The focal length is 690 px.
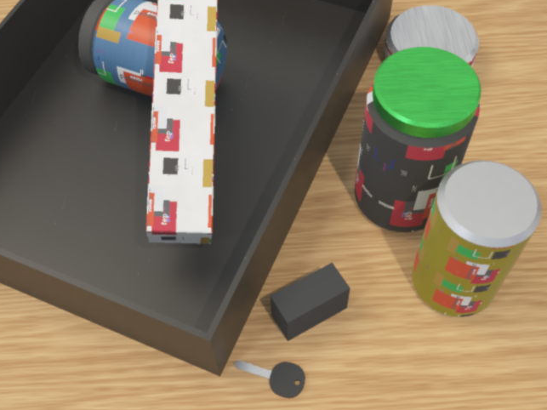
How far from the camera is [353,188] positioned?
23.59 inches

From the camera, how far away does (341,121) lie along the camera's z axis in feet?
2.091

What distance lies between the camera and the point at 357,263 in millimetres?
562

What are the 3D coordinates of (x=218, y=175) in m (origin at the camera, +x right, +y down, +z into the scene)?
(-0.048, -0.026, 0.606)

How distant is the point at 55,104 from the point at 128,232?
0.537 feet

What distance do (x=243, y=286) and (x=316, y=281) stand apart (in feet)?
0.188

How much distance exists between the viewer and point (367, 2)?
69.3 centimetres

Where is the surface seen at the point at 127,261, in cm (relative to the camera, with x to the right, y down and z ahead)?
(-11.9, 4.6, 56.4)

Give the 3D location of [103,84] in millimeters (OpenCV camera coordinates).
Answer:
(-163, -115, 664)

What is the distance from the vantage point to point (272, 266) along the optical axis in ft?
1.844

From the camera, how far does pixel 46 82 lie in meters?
0.667

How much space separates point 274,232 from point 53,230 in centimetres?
19.4

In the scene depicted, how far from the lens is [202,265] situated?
1.839 ft

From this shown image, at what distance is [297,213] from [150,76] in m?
0.173

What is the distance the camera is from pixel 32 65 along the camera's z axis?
666 mm

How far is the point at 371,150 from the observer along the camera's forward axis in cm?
50.7

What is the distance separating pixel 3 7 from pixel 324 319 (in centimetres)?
47.9

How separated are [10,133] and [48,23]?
0.386ft
